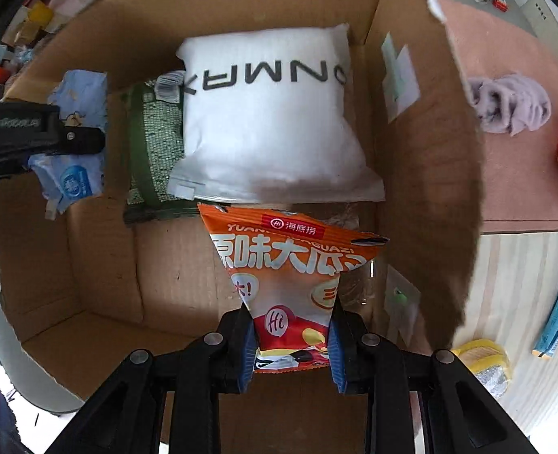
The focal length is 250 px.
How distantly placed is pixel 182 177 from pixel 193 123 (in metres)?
0.034

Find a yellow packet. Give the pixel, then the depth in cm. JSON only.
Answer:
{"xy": [483, 358], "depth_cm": 15.2}

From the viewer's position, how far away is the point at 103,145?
14.3cm

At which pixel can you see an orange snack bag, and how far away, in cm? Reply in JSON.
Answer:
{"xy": [293, 277], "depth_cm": 9.3}

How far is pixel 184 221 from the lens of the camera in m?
0.186

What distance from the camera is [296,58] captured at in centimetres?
10.2

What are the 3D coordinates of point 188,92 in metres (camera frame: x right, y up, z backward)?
(-0.048, 0.070, -0.112)

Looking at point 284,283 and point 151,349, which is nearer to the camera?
point 284,283

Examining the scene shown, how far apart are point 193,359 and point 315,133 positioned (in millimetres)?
104

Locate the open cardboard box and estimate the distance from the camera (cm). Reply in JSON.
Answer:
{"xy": [103, 261], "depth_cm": 20.7}

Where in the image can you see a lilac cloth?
(511, 105)

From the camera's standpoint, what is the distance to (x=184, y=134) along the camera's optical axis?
12.0 centimetres

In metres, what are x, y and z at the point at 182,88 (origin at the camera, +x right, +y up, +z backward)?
(-0.067, 0.093, -0.141)

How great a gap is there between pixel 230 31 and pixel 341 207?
0.147 meters

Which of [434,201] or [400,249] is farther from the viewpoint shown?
[400,249]

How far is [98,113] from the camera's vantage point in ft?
0.453

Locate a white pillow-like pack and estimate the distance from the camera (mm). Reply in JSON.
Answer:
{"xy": [271, 123], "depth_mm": 110}

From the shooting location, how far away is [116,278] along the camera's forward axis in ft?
0.675

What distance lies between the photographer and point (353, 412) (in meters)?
0.110

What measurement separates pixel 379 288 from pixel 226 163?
0.123m

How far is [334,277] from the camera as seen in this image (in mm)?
94

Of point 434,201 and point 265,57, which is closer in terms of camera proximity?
point 434,201
